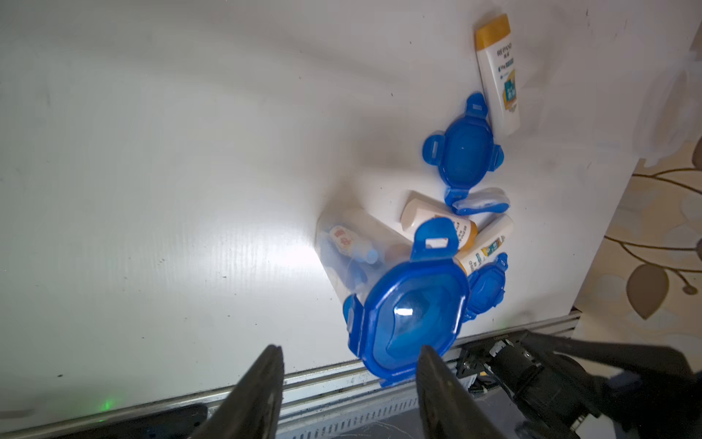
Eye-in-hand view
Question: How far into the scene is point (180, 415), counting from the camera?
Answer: The camera sees point (180, 415) at a depth of 262 mm.

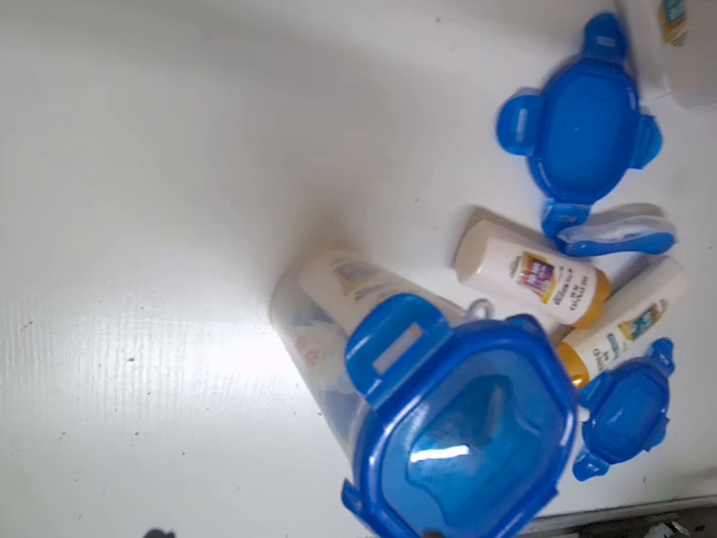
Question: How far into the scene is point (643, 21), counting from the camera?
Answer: The camera sees point (643, 21) at a depth of 312 mm.

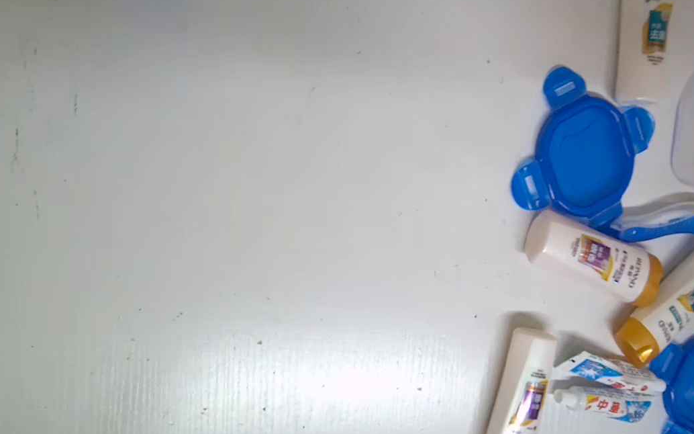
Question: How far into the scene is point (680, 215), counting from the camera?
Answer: The camera sees point (680, 215) at a depth of 359 mm.

